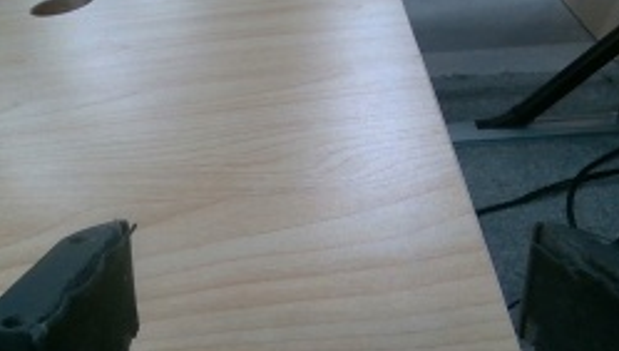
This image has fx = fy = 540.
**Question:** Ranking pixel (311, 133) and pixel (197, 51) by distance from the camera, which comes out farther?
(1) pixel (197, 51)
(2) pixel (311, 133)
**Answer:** 1

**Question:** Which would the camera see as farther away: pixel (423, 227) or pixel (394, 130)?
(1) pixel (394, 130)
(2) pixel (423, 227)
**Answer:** 1

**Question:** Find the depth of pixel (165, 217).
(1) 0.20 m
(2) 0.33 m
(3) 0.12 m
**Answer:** 1

